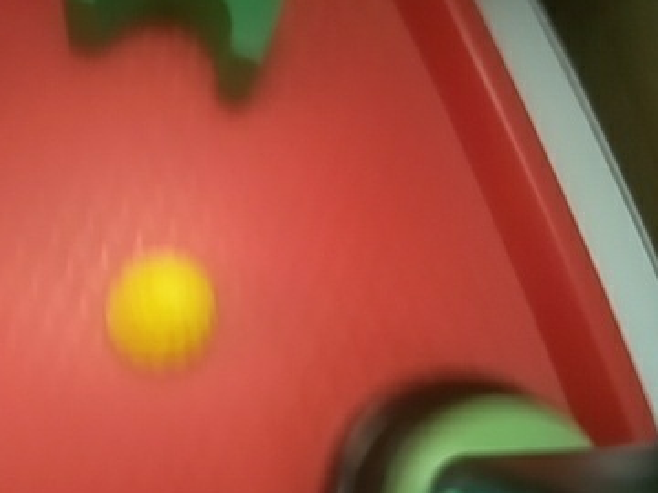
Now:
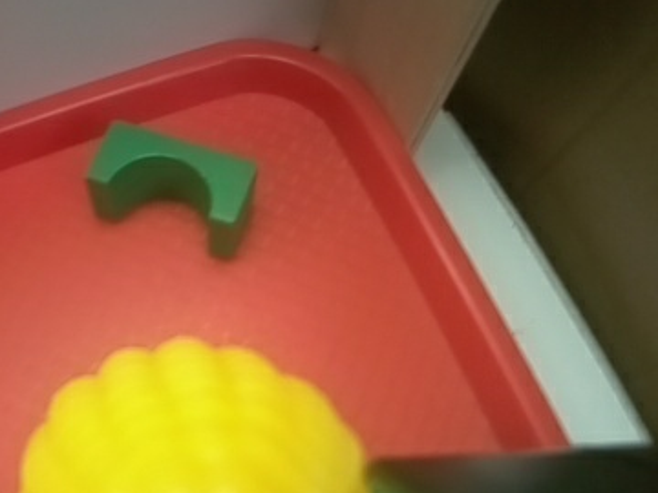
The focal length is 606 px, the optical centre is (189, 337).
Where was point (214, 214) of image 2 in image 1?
[237, 49]
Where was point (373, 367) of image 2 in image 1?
[410, 243]
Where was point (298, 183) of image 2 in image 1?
[325, 7]
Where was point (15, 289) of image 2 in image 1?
out of view
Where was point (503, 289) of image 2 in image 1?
[549, 151]
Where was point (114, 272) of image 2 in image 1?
[97, 122]
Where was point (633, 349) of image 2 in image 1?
out of view
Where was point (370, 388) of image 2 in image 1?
[405, 267]
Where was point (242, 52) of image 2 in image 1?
out of view
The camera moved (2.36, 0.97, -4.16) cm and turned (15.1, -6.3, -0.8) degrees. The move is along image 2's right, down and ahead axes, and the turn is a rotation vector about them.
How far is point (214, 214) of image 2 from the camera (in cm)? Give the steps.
Same point in image 1: (237, 49)
Lens distortion: small
With the camera's turn undone = (237, 49) rotated by (-15.1, 6.3, 0.8) degrees = (301, 225)
Parallax in x = 301 - 214 = 87 px
Pixels from centre = 301 - 189 = 112 px
Depth = (focal length * move right - pixels from centre * move ahead) / parallax = (606 * 2.36 - 112 * (-4.16)) / 87 = (1430.16 - (-465.92)) / 87 = 1896.08 / 87 = 21.8 cm
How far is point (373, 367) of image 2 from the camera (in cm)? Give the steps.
Same point in image 1: (410, 243)
Lens distortion: small
With the camera's turn undone = (410, 243) rotated by (-15.1, 6.3, 0.8) degrees = (488, 407)
Parallax in x = 488 - 373 = 115 px
Pixels from centre = 488 - 189 = 299 px
Depth = (focal length * move right - pixels from centre * move ahead) / parallax = (606 * 2.36 - 299 * (-4.16)) / 115 = (1430.16 - (-1243.84)) / 115 = 2674 / 115 = 23.3 cm
